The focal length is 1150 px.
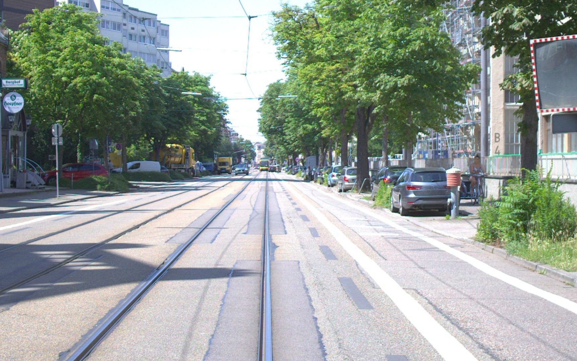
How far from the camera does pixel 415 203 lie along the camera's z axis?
3379cm

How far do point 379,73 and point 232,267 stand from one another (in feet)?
81.1

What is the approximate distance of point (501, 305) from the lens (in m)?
12.5

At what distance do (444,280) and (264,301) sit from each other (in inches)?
147

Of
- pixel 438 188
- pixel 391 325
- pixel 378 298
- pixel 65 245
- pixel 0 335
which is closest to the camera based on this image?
pixel 0 335

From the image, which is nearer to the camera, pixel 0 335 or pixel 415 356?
pixel 415 356

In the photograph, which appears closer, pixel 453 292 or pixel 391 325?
pixel 391 325

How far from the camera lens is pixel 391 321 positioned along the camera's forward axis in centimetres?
1118

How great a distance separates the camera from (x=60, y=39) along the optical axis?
6827cm

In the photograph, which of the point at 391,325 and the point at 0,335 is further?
the point at 391,325

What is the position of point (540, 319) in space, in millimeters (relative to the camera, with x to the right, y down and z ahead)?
(2490, 1364, 11351)

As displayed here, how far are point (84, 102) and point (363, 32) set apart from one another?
22.5 meters

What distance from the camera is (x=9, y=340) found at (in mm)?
9750

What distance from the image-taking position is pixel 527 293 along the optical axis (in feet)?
45.8

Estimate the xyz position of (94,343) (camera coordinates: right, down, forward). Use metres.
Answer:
(-1.64, 1.37, 9.71)

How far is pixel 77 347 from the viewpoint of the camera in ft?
31.0

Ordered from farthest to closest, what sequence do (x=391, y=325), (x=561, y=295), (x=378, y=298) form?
(x=561, y=295), (x=378, y=298), (x=391, y=325)

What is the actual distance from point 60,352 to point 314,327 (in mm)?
2471

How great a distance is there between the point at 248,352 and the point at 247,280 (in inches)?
212

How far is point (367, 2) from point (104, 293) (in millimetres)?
37300

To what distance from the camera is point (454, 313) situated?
1178 centimetres

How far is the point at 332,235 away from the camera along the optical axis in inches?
923

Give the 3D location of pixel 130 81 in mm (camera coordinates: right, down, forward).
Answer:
(-9266, -5780, 67473)
